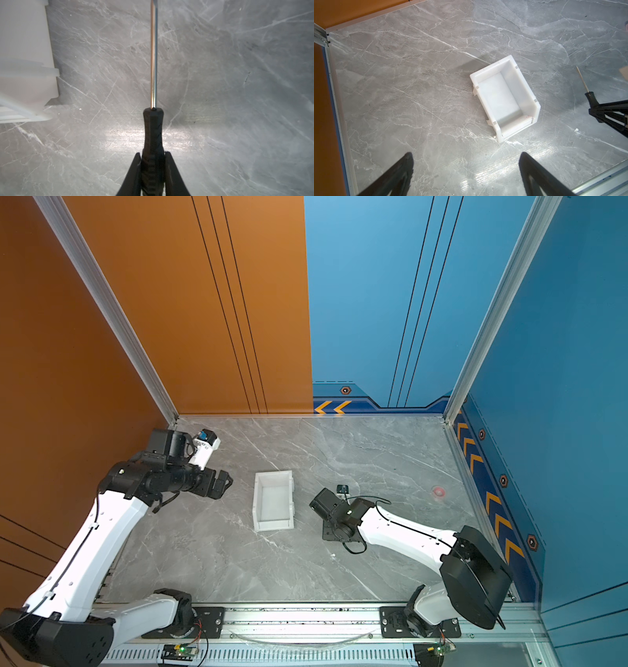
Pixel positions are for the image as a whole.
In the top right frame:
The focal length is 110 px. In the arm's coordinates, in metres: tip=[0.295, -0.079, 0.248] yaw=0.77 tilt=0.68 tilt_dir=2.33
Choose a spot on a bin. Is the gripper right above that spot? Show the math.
Bin: at (504, 100)
Going straight down, the gripper lands at: (468, 133)
Error right in the picture ≈ 0.110 m
Error up in the picture ≈ 0.091 m
Picture right, in the arm's axes = (cos(yaw), sin(yaw)) = (cos(0.77), sin(0.77)) = (0.718, 0.696)
Picture up, in the arm's axes = (-sin(yaw), cos(yaw)) = (-0.696, 0.718)
Move = error right × picture right + error up × picture up = 0.110 × (0.718, 0.696) + 0.091 × (-0.696, 0.718) = (0.016, 0.142) m
New position = tip + move = (0.295, -0.079) + (0.016, 0.142) = (0.311, 0.063) m
Length of the move = √(0.016² + 0.142²) = 0.143 m
Lined up (within 0.02 m)? 0.143 ≥ 0.02, so no
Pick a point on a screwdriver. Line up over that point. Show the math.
Screwdriver: at (591, 98)
Going straight down, the gripper lands at: (468, 133)
Error right in the picture ≈ 0.317 m
Error up in the picture ≈ 0.086 m
Picture right, in the arm's axes = (cos(yaw), sin(yaw)) = (cos(0.77), sin(0.77)) = (0.718, 0.696)
Picture up, in the arm's axes = (-sin(yaw), cos(yaw)) = (-0.696, 0.718)
Move = error right × picture right + error up × picture up = 0.317 × (0.718, 0.696) + 0.086 × (-0.696, 0.718) = (0.168, 0.282) m
New position = tip + move = (0.295, -0.079) + (0.168, 0.282) = (0.463, 0.203) m
Length of the move = √(0.168² + 0.282²) = 0.328 m
Lined up to begin with (within 0.02 m)? 0.328 ≥ 0.02, so no
